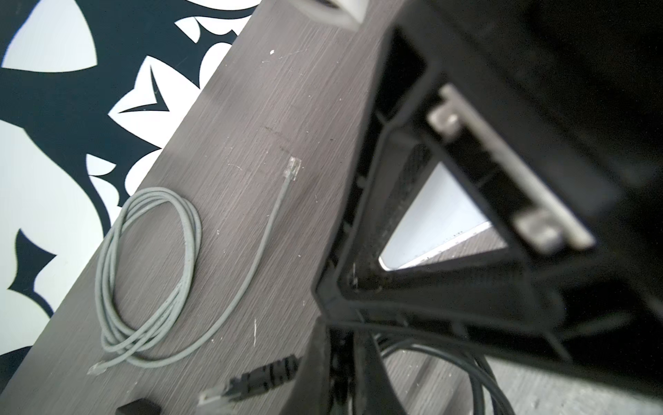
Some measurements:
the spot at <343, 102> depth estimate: 10.9 in
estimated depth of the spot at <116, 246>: 13.6 in
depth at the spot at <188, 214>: 12.1 in
